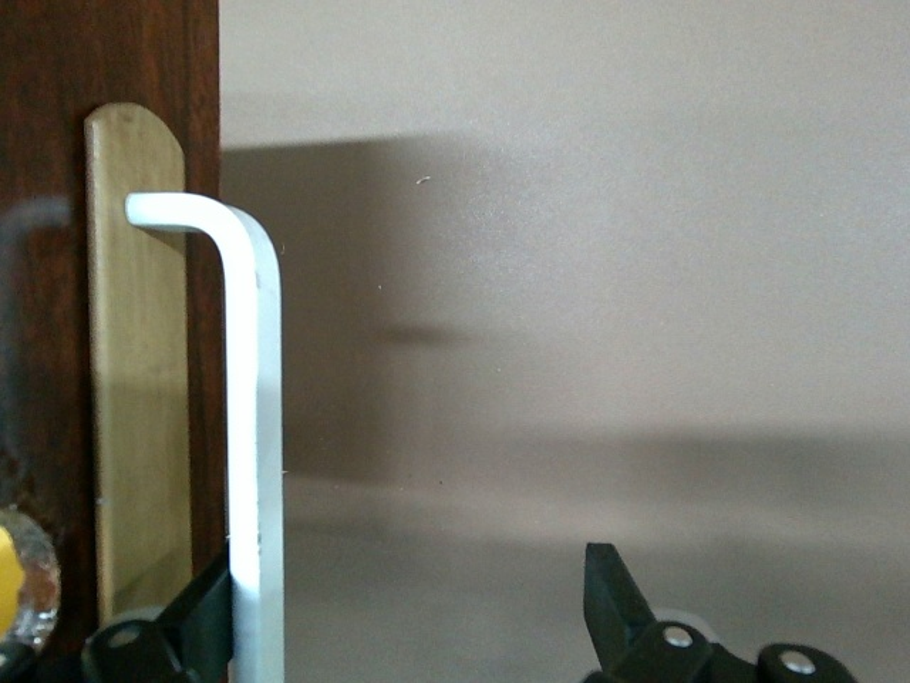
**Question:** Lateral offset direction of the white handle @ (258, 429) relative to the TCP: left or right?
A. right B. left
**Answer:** B

